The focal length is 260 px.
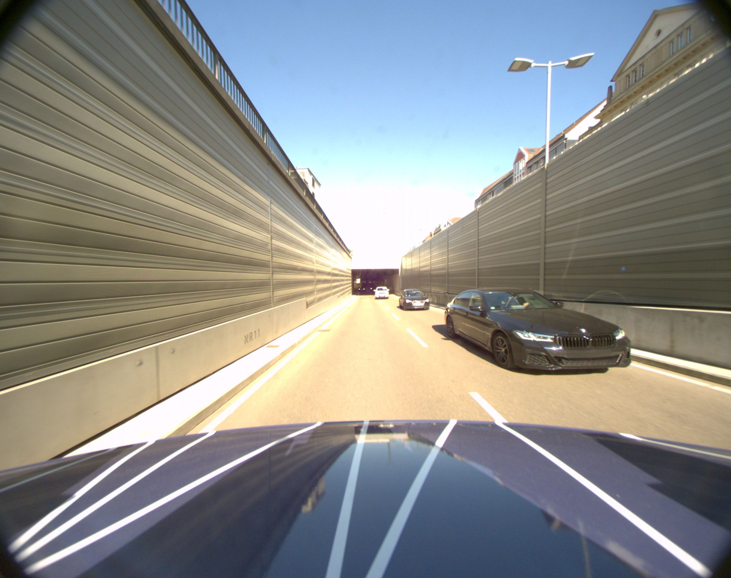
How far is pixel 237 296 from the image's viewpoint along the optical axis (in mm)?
5463

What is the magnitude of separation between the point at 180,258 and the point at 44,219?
1602 mm

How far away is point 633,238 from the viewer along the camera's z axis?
536 centimetres

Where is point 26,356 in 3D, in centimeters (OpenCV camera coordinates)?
(-274, 52, 207)

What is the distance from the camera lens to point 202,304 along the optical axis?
429 centimetres

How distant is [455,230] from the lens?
16.5 m

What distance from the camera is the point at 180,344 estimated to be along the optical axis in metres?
3.77

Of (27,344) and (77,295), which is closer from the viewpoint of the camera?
(27,344)

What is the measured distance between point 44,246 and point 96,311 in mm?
714

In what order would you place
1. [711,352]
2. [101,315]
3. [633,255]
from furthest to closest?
[633,255] → [711,352] → [101,315]

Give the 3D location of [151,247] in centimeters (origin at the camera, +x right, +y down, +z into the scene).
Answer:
(-275, -56, 328)

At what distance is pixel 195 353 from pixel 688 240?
847cm

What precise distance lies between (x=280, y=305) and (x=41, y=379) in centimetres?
586

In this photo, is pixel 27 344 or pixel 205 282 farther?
pixel 205 282

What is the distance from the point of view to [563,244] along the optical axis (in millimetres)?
7344

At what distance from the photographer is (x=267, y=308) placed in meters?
7.06

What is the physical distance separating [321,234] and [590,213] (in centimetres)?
1204

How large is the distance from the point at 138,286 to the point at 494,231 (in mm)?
11997

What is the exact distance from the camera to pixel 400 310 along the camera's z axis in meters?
18.5

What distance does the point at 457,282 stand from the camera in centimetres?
1605

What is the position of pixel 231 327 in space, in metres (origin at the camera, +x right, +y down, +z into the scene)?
(-2.73, 0.71, 5.18)

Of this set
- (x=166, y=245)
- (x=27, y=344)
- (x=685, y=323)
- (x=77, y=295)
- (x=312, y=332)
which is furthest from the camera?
(x=312, y=332)

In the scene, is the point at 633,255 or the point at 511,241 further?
the point at 511,241
